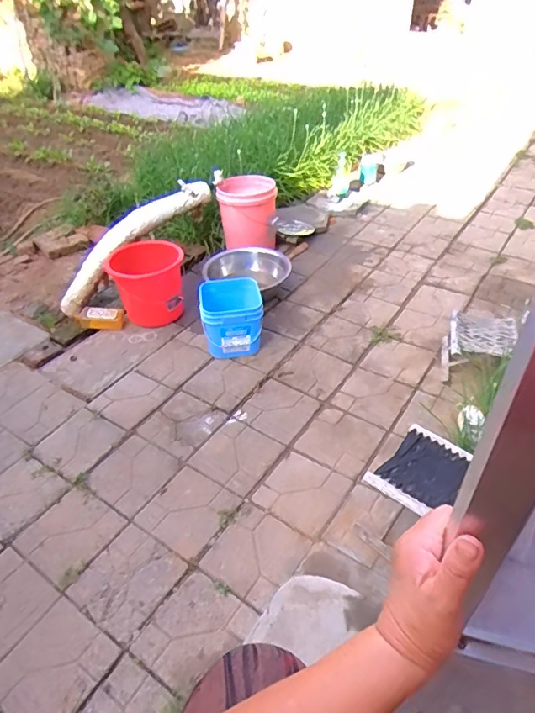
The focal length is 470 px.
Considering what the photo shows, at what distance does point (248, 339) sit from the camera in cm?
171.3

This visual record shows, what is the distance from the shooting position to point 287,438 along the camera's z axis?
152.6 centimetres

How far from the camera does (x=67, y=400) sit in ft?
5.357

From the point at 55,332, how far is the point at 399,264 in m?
1.532

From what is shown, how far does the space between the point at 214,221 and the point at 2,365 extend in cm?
108.0

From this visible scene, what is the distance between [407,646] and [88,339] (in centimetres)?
177.4

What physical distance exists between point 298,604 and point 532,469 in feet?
2.981

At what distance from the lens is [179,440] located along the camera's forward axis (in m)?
1.518

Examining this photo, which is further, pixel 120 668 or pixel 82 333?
pixel 82 333

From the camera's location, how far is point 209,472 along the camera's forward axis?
1.421m

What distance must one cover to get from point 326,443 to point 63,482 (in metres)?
0.806

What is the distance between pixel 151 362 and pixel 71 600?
842 mm

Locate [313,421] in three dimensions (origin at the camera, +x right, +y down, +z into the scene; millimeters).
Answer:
(152, 217, 1571)

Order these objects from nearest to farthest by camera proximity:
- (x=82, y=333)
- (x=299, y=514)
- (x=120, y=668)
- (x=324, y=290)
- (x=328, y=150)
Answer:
(x=120, y=668) → (x=299, y=514) → (x=82, y=333) → (x=324, y=290) → (x=328, y=150)

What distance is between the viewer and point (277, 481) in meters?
1.402

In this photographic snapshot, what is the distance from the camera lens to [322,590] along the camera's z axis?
107.3 cm

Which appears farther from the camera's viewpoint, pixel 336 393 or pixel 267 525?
pixel 336 393

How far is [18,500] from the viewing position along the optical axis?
136.8 cm

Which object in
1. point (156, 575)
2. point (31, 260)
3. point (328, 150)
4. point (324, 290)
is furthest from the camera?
point (328, 150)

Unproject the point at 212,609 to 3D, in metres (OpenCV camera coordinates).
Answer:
(-0.131, 0.602, 1.124)

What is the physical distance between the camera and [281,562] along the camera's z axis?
1.212 m

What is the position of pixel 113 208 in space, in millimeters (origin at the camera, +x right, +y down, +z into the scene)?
(-775, -750, 2384)

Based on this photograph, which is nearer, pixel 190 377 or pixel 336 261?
pixel 190 377
